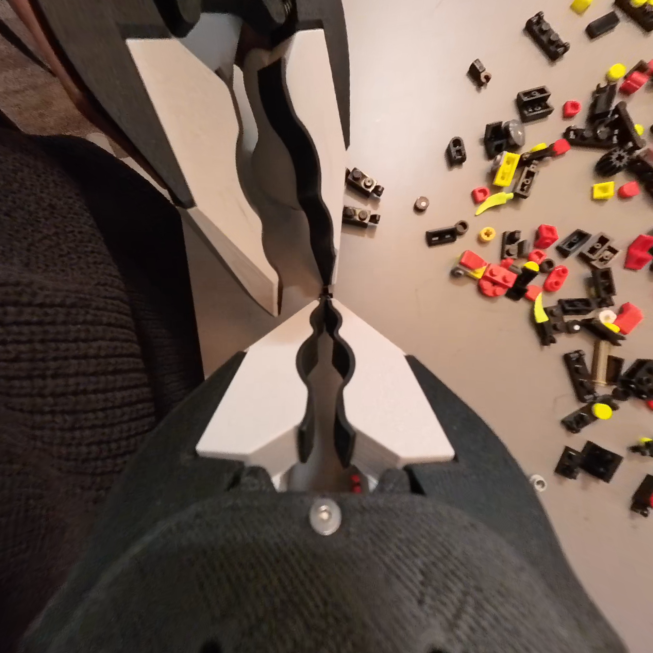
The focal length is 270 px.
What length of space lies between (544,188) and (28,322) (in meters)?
0.249

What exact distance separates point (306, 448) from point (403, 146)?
0.176 m

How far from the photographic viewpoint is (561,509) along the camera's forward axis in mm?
154

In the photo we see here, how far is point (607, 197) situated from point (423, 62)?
13.5 cm

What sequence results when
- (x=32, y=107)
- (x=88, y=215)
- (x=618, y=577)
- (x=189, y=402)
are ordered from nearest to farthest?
1. (x=189, y=402)
2. (x=88, y=215)
3. (x=618, y=577)
4. (x=32, y=107)

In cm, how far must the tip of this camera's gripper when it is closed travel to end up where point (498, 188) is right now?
12.3

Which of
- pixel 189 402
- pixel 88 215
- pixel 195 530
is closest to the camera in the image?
pixel 195 530

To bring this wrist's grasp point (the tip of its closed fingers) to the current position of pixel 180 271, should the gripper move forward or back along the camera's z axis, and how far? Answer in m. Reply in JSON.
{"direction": "forward", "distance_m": 0.024}

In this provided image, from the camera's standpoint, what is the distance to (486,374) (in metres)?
0.159

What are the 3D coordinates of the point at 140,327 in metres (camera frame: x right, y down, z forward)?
(-0.101, 0.000, 0.149)

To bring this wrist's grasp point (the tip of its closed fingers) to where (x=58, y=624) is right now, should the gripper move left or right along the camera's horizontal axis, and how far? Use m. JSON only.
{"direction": "left", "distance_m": 0.040}

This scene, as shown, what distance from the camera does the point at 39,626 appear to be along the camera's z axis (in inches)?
1.61

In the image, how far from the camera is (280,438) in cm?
6.7

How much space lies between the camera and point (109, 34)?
0.220 ft

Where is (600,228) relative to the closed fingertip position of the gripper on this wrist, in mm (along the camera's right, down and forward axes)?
(159, -43, 7)

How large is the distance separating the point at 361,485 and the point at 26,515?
0.465ft

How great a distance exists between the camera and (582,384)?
0.152 m

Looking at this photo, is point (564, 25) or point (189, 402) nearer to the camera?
point (189, 402)

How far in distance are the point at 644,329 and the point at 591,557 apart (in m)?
0.131

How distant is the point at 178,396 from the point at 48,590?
0.085 m

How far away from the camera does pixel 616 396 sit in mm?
153

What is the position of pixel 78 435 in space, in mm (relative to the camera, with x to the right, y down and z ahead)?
(-87, 38, 96)

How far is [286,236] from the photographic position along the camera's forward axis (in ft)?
0.546

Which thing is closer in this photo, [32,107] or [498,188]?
[498,188]

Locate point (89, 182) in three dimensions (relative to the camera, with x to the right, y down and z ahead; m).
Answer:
(-0.147, -0.089, 0.170)

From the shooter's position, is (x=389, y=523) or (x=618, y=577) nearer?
(x=389, y=523)

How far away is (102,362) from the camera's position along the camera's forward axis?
10.2 centimetres
